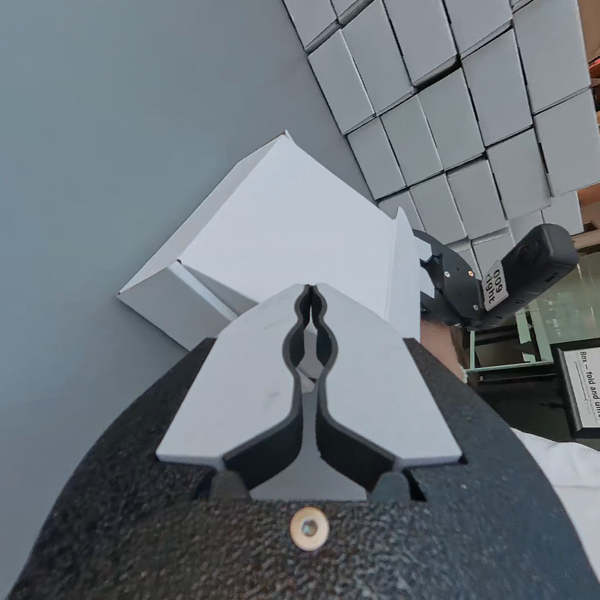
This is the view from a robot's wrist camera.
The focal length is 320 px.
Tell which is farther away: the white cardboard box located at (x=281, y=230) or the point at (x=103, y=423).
white cardboard box located at (x=281, y=230)
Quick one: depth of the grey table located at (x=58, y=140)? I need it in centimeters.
16.4
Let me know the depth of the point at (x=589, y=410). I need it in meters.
0.666
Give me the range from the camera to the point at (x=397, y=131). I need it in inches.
17.6
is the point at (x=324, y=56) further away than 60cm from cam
no
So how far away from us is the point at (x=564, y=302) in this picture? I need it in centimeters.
370.3
